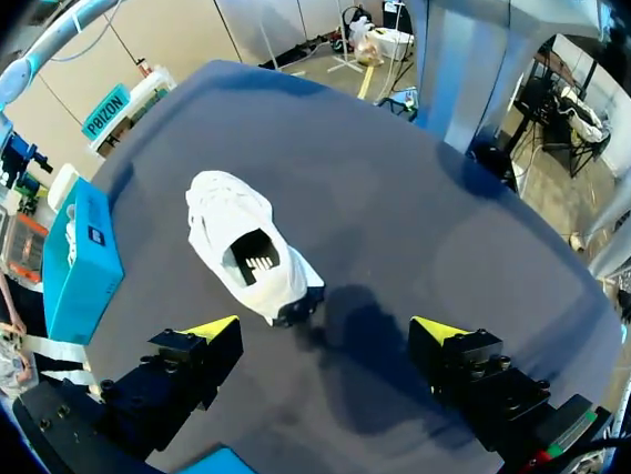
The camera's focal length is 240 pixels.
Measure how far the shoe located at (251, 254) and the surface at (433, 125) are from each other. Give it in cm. 70.4 cm.
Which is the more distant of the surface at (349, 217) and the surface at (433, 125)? The surface at (433, 125).
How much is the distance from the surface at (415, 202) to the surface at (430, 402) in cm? 29.2 cm.
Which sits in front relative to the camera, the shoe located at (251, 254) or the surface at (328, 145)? The shoe located at (251, 254).
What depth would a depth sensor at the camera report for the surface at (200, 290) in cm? 34.7 cm.
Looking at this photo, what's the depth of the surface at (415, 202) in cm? 33.0 cm.
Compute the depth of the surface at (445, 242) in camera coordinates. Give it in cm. 30.0 cm.
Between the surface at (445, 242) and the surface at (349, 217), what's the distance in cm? 14.6 cm.
